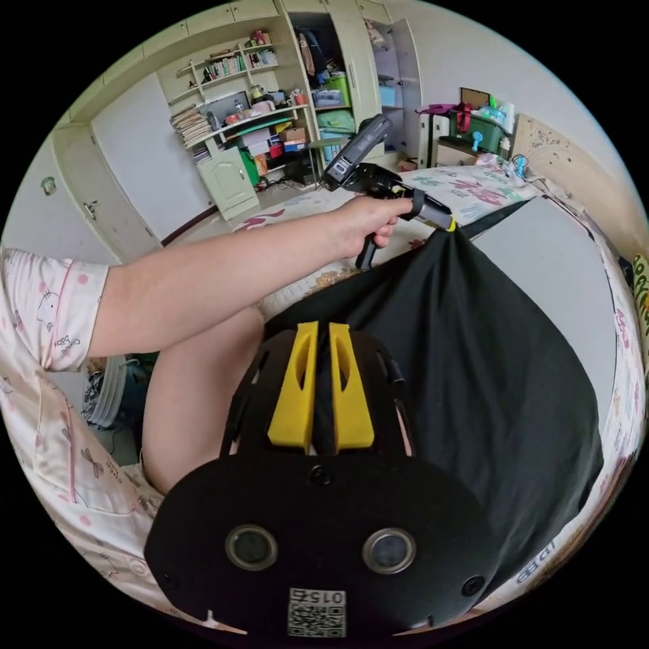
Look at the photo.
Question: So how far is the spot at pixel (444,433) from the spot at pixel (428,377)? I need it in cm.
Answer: 6.4 cm

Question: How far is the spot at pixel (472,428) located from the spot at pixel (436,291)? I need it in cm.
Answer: It's about 18.3 cm.

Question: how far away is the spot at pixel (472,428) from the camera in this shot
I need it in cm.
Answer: 14.7 cm from the camera.

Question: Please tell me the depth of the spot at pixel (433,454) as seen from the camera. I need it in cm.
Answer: Roughly 14.6 cm.

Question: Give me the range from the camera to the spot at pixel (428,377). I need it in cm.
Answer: Around 19.2 cm.

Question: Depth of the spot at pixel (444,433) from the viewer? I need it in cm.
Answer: Approximately 15.6 cm.

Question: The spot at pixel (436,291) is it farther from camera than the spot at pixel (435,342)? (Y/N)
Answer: Y

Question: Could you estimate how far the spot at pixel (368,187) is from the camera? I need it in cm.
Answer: Around 22.2 cm.

